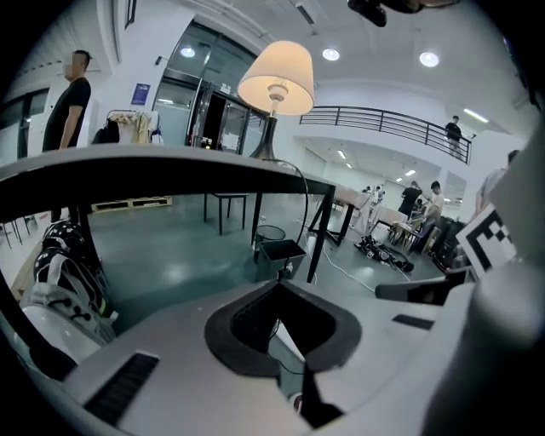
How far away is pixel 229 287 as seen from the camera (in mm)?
727

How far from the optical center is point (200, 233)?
117.9 cm

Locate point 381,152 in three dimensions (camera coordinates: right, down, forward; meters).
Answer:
(3.438, -2.107, 3.201)

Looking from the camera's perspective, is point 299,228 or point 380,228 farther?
point 380,228

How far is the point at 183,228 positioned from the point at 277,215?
55.38 inches

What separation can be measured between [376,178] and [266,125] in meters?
7.505

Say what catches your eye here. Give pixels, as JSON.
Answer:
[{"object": "person", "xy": [72, 94]}, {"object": "lamp", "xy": [277, 77]}]

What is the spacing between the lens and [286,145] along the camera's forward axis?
452.4 cm

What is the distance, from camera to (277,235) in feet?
3.451

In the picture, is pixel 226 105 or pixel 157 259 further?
pixel 226 105

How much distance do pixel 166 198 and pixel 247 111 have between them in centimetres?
347.5

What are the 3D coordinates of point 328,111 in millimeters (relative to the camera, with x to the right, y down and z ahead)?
(1949, -3860, 3706)

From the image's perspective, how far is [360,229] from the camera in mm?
1253

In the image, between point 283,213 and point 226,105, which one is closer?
point 283,213

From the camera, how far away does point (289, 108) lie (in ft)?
1.115

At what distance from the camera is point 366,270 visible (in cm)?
116.7

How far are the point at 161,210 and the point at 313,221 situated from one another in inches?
82.25

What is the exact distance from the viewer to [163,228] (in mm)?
1077
